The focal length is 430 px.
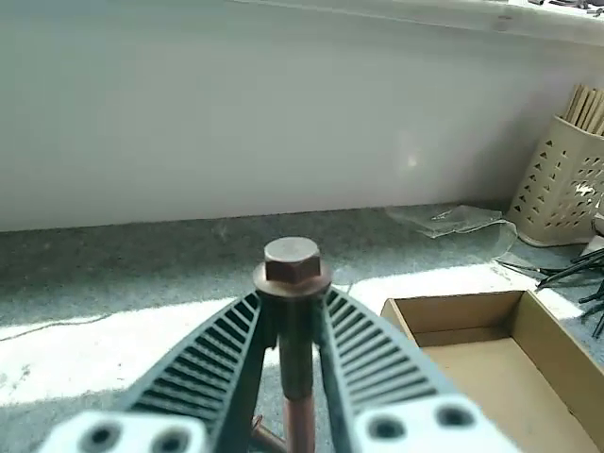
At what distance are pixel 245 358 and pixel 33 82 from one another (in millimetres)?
383

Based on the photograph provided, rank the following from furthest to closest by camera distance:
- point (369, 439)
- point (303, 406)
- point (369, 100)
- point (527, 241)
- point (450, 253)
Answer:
point (527, 241), point (450, 253), point (369, 100), point (303, 406), point (369, 439)

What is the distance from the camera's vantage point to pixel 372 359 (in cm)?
9.0

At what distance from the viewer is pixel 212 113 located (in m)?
0.439

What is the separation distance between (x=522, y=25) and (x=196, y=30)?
0.350 metres

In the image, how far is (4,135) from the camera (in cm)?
38.4

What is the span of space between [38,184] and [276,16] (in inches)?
11.16

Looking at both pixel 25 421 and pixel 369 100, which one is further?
pixel 369 100

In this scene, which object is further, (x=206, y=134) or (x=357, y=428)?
(x=206, y=134)

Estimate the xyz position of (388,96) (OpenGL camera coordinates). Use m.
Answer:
(0.101, 0.150, -0.499)

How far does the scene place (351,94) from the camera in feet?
1.580

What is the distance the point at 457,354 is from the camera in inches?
15.81

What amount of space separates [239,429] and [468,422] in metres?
0.045

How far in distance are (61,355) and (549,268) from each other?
557mm

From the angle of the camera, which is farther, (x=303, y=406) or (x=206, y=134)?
(x=206, y=134)

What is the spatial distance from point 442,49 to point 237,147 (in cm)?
25.9

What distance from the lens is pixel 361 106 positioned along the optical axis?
49.3cm

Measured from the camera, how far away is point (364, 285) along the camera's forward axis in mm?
468

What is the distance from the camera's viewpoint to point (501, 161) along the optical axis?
2.039ft

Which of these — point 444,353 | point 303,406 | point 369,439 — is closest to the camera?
point 369,439

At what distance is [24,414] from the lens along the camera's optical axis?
0.952ft

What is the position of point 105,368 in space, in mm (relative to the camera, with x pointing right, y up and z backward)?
(-152, -111, -331)

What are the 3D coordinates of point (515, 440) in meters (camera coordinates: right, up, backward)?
(0.169, -0.170, -0.336)
